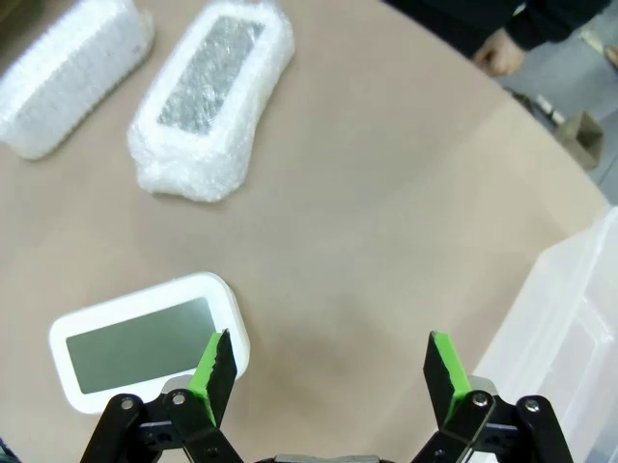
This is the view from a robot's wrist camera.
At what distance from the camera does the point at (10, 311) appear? That's 22.7 centimeters.
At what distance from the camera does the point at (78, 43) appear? That's 19.6 centimeters.
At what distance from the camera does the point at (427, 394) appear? That's 25.3 centimeters.
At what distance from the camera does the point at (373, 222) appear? That's 27.1 centimeters.
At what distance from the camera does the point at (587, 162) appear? That's 118.8 centimeters.
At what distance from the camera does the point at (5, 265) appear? That's 23.3 centimeters.
